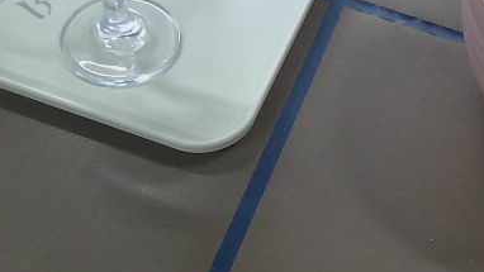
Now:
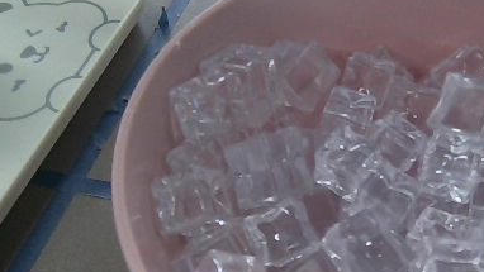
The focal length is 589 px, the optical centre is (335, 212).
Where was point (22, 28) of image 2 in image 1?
out of view
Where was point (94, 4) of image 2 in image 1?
out of view
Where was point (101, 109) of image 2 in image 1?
out of view
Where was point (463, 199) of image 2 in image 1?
out of view
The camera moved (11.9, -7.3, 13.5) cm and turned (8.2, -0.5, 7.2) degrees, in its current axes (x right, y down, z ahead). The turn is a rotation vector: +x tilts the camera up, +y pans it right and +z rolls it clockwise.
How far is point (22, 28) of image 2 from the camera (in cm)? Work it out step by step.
Match in image 1: out of view, so can't triangulate
Depth ≈ 34.3 cm
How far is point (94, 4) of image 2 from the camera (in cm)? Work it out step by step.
Match in image 1: out of view, so can't triangulate
Depth ≈ 35.9 cm
